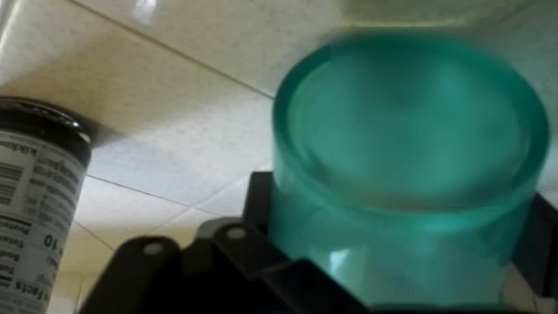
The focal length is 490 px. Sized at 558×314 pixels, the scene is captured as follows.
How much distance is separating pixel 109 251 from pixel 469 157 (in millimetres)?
272

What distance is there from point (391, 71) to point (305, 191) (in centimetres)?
4.0

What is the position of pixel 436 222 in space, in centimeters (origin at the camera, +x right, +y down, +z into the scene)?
(3.6, 1.5, 11.1)

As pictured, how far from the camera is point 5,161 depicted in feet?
0.52

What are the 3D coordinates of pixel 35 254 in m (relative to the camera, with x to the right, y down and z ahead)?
(-0.076, 0.030, 0.157)

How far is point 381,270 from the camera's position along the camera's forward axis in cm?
12.2

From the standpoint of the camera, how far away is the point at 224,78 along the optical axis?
0.17 metres

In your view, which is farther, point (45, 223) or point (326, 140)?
point (45, 223)

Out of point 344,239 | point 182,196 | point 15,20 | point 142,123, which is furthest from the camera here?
point 182,196

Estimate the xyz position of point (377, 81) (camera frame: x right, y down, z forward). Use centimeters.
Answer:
(2.6, -1.9, 12.6)

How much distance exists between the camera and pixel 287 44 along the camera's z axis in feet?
0.49

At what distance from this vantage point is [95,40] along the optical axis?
0.15 metres

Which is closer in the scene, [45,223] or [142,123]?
[45,223]

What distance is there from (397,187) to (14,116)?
131 mm

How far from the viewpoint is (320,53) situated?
0.447 feet

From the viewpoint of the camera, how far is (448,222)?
0.366ft

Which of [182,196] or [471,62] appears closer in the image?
[471,62]

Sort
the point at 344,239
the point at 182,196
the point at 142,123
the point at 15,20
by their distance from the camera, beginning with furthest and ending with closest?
the point at 182,196, the point at 142,123, the point at 15,20, the point at 344,239

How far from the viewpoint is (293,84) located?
5.10 inches

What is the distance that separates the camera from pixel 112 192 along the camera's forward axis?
0.25 metres

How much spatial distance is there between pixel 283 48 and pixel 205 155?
76 millimetres

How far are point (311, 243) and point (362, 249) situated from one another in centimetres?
1.3

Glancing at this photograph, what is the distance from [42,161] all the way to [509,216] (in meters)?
0.14
